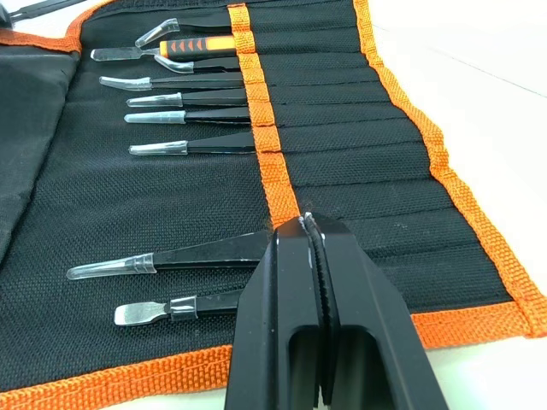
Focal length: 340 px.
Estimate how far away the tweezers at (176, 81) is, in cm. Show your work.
True size ≈ 6.6 cm
Endpoints: (103, 84), (242, 80)
Size in pixels = sqrt((242 - 103)^2 + (84 - 80)^2) = 139 px
Distance from the camera = focal length * true size / size in pixels = 340 * 6.6 / 139 = 16.1 cm
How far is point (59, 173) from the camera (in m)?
0.125
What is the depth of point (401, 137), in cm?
13.9
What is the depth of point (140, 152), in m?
0.133
